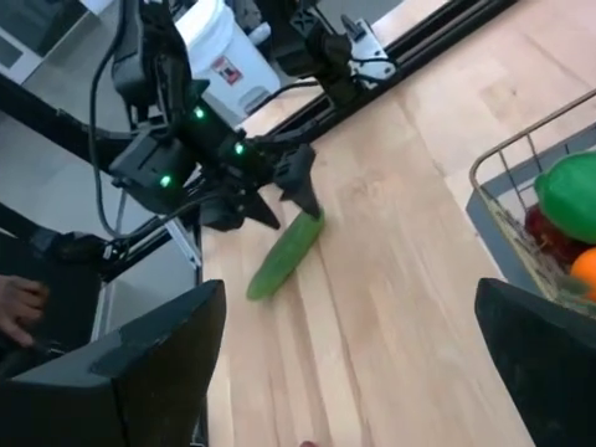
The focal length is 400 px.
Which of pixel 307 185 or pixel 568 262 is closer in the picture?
pixel 568 262

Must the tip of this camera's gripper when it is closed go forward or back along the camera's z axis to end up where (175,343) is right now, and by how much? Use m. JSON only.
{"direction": "back", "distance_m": 0.032}

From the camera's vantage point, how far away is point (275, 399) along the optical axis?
1.643ft

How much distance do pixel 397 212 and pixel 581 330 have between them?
0.455 m

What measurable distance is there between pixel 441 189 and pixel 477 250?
0.097m

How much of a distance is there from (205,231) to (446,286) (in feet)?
1.539

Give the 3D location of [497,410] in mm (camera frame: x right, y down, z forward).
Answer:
(181, 169, 354)

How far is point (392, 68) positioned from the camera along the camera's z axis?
24.51 inches

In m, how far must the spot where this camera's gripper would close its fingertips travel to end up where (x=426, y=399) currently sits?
0.345

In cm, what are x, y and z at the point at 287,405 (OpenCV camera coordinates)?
(-1.2, 22.1, 48.5)

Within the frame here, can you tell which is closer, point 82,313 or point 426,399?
point 426,399

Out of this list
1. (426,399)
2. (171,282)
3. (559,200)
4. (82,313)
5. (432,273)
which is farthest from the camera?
(82,313)

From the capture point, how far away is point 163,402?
0.073 metres

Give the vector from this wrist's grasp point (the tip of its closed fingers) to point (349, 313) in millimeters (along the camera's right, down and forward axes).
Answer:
(50, 92, 384)

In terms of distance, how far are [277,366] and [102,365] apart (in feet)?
1.596

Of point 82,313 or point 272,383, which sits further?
point 82,313

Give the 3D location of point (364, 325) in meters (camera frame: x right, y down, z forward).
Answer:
(0.079, 0.121, 0.472)

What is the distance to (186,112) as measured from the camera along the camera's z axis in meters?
0.413

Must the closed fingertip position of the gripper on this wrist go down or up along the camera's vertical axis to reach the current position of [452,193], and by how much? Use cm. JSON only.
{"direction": "up", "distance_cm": 5.6}

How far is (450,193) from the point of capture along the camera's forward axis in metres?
0.485

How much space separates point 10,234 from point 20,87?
294mm

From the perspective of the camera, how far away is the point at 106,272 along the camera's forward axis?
858mm

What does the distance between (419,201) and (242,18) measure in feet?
8.372

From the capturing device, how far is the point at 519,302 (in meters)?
0.086

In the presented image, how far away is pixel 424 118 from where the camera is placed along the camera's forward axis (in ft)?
1.856

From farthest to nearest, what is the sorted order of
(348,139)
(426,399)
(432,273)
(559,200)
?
(348,139), (432,273), (426,399), (559,200)

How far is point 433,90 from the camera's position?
579mm
